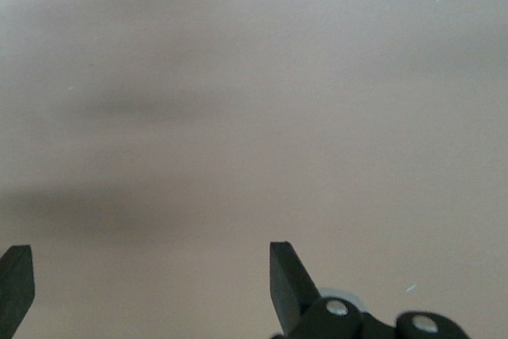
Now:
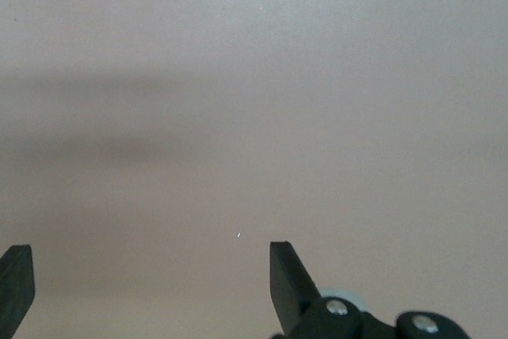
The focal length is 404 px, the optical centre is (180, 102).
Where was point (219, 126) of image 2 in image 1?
[374, 171]
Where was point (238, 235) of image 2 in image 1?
[403, 294]
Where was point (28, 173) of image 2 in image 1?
[133, 243]
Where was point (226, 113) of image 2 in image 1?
[384, 155]
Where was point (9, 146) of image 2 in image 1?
[106, 216]
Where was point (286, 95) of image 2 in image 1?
[471, 123]
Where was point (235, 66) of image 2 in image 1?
[394, 93]
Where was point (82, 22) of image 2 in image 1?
[176, 61]
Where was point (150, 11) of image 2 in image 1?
[268, 36]
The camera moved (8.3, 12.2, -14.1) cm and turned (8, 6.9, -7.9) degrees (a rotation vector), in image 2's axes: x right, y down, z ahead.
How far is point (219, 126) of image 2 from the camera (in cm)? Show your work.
Match in image 1: (374, 171)
Lens distortion: small
Corrected for the turn = (374, 171) rotated by (-8, -6.9, 7.9) degrees = (308, 249)
Parallax in y = 249 - 126 = 123 px
Pixels from centre = 249 - 102 = 147 px
Depth = (focal length * move down - pixels from centre * move ahead) / parallax = (404 * 12.2 - 147 * (-14.1)) / 123 = (4928.8 - (-2072.7)) / 123 = 7001.5 / 123 = 56.9 cm
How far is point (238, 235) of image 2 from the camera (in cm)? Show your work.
Match in image 1: (403, 294)
Lens distortion: small
Corrected for the turn = (403, 294) rotated by (-8, -6.9, 7.9) degrees = (326, 383)
Parallax in y = 383 - 235 = 148 px
Pixels from centre = 383 - 102 = 281 px
Depth = (focal length * move down - pixels from centre * move ahead) / parallax = (404 * 12.2 - 281 * (-14.1)) / 148 = (4928.8 - (-3962.1)) / 148 = 8890.9 / 148 = 60.1 cm
